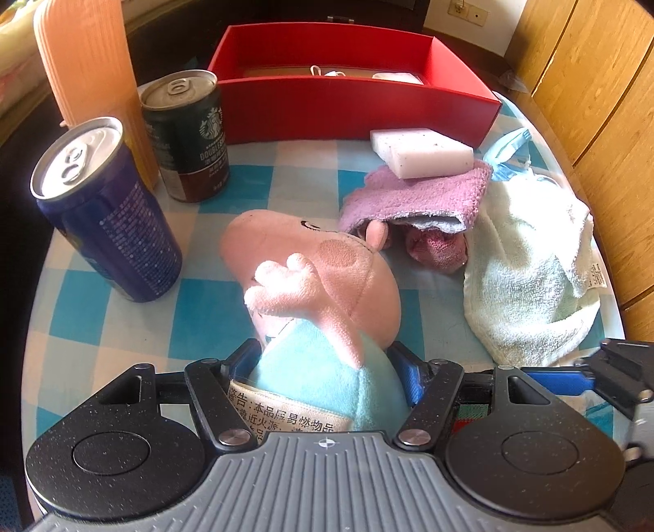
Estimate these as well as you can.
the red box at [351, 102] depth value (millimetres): 235
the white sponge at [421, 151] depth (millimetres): 197
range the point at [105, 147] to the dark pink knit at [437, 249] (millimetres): 191
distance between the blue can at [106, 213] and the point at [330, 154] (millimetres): 203
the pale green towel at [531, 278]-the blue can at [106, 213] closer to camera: blue can
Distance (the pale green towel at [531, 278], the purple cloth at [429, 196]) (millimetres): 94
